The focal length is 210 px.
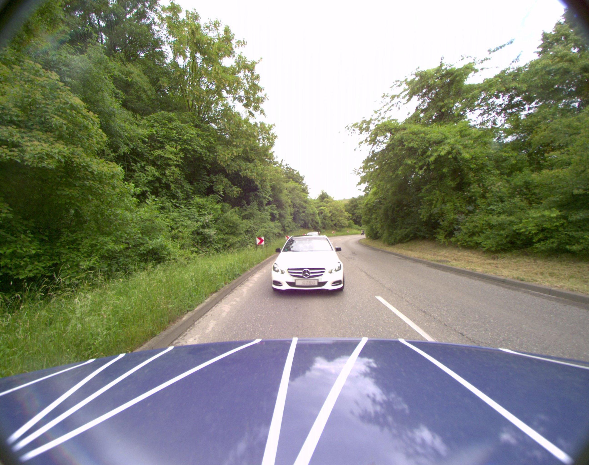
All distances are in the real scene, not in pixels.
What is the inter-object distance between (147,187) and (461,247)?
1424 centimetres

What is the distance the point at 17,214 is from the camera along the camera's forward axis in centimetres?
334

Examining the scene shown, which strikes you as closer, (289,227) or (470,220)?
(470,220)

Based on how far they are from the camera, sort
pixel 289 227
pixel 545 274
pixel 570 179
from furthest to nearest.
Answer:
pixel 289 227 > pixel 545 274 > pixel 570 179

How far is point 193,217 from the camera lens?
31.7ft

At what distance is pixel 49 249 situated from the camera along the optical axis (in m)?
3.88

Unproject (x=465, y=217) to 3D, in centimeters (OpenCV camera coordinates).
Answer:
(814, -85, 991)

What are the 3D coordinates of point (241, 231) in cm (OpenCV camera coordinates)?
(-337, -22, 1282)

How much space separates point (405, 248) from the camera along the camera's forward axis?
15.2 metres

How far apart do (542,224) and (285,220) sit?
2530 centimetres

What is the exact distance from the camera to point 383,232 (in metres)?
20.9

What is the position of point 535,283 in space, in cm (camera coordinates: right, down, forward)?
(632, 128, 545)

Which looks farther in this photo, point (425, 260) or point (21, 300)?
point (425, 260)

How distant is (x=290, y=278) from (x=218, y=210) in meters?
8.63

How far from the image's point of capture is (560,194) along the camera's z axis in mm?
6364

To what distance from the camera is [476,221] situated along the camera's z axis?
8.95 metres

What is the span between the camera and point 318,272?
485 cm

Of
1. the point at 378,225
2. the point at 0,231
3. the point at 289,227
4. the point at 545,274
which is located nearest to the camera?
the point at 0,231

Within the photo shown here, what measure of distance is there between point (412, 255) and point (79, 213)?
13564 mm

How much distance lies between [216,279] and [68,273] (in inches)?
106

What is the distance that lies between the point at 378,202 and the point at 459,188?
8338mm

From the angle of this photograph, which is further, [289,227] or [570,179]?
[289,227]

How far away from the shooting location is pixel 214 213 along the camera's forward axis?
37.0 ft
